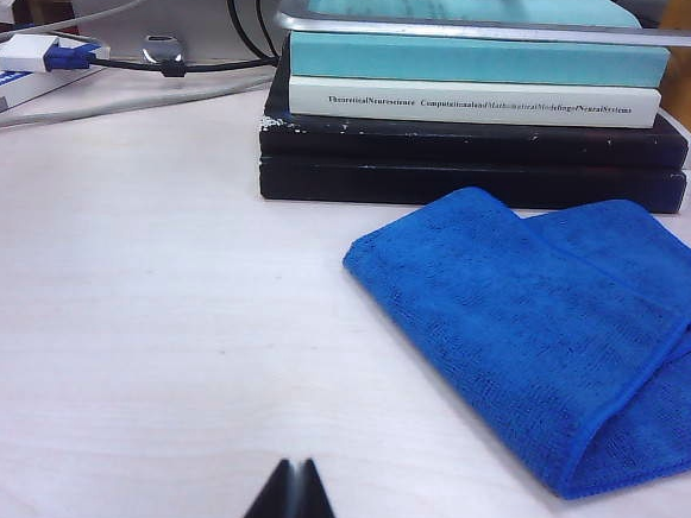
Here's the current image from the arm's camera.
Next, the distance between the white table located at 161,318 and the blue rag located at 552,330. Use m. A rough figure will do. Number only.
0.20
Which of the surface at 249,226 and the surface at 371,330 is at the greater distance from the camera?
surface at 249,226
The surface at 471,512 — depth? Use m. A rough figure will do. Number only.
0.21
Between the surface at 572,271 and the surface at 25,51, which is nearer the lens?
surface at 572,271
Does the white table located at 161,318 appear closer to the camera than the surface at 61,240 in this picture? Write 1 for yes and 0 for no.
1
The surface at 387,87 or the blue rag located at 552,330: which one is farther away from the camera?
surface at 387,87
Compute the norm of the vector from the surface at 371,330 to the surface at 25,51. Use m. A rough figure will do. Number only.
0.44
